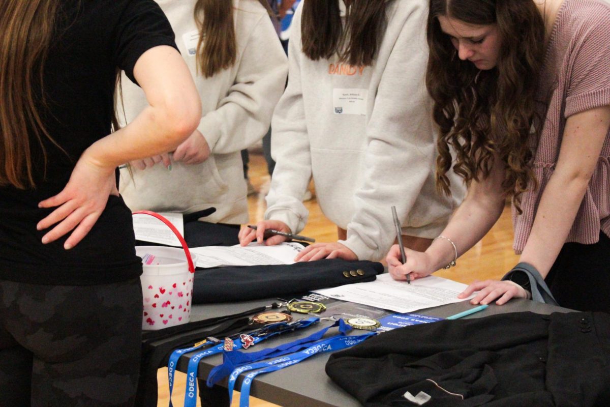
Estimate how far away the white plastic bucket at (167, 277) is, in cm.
222.0
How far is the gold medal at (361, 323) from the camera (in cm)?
224.3
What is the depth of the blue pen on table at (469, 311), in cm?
232.3
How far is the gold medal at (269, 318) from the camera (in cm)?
225.3
